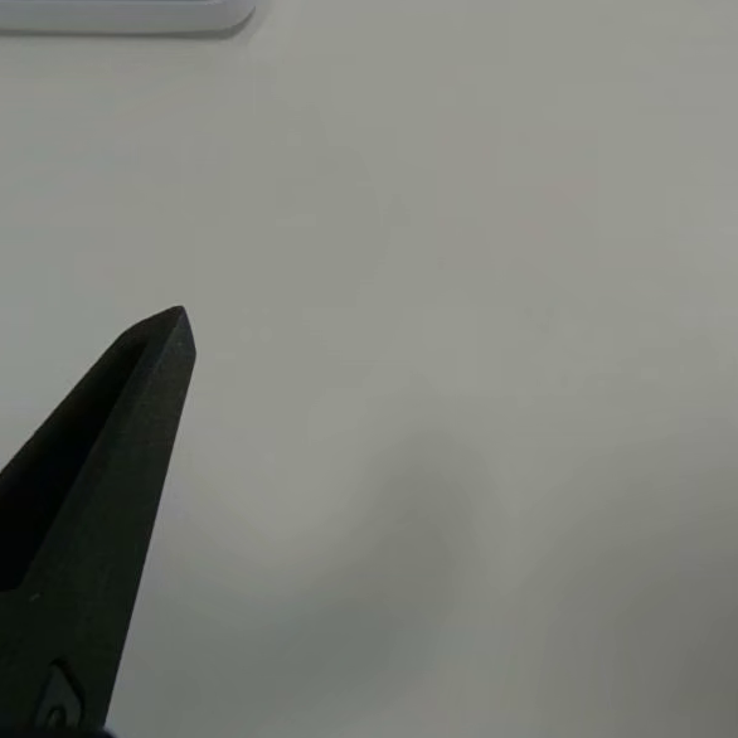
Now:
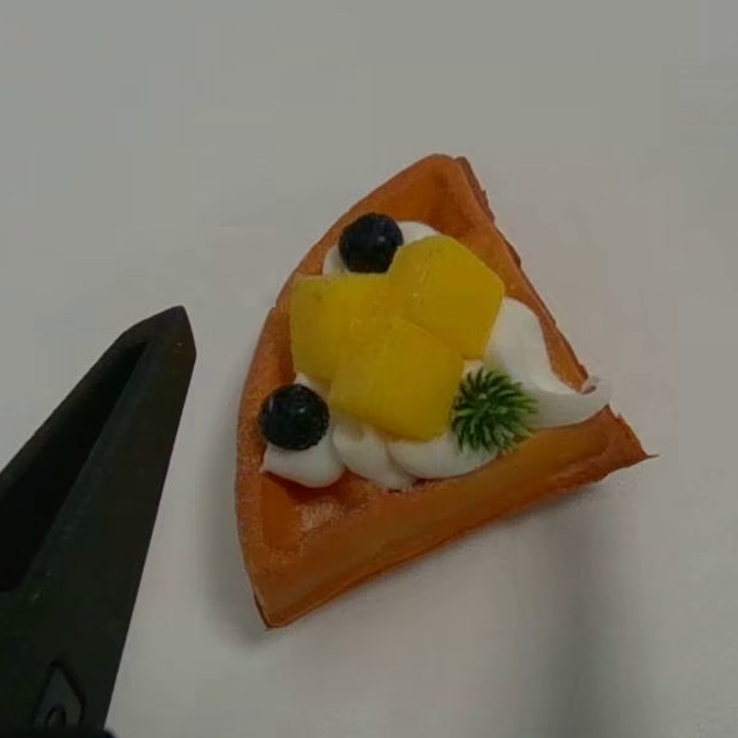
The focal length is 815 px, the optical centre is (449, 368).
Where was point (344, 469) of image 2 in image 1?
out of view
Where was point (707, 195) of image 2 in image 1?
out of view
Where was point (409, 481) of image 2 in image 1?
out of view
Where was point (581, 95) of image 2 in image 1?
out of view
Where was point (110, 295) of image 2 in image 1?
out of view
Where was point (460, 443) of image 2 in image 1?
out of view
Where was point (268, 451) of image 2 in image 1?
out of view
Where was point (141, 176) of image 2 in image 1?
out of view
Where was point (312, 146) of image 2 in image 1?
out of view
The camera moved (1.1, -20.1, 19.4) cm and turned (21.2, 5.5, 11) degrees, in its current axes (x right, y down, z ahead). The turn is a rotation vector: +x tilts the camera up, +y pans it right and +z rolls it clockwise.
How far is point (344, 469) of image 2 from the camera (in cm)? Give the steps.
Same point in image 1: out of view, so can't triangulate
Estimated depth ≈ 16.1 cm
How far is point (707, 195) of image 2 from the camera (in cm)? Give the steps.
Same point in image 1: out of view, so can't triangulate
Estimated depth ≈ 22.3 cm
